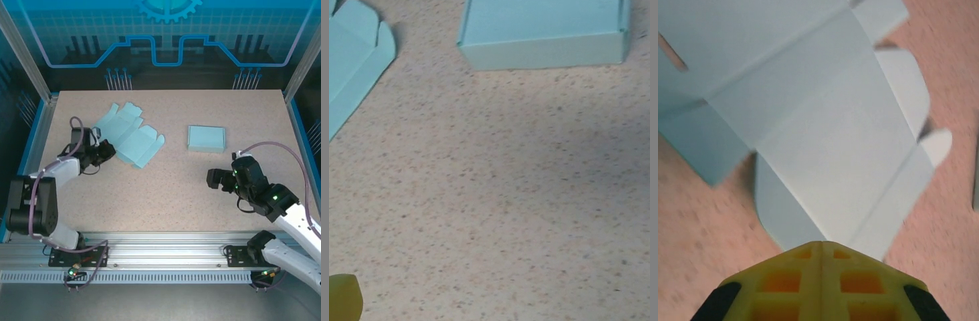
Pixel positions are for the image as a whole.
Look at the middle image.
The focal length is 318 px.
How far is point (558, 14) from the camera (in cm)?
27.4
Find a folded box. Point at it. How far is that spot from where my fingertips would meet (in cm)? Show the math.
Where the fingertips would meet: pixel (516, 289), depth ≈ 9.3 cm
Folded box: pixel (547, 15), depth ≈ 27.7 cm
Forward = object depth - fingertip depth = 27.7 - 9.3 = 18.4 cm
Right of the fingertips ≈ 3.0 cm
Down from the fingertips ≈ -17.2 cm
Distance = sqrt(forward^2 + right^2 + down^2) = sqrt(18.4^2 + 3.0^2 + (-17.2)^2) = 25.4 cm
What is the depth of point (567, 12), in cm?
27.2
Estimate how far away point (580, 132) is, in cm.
28.1
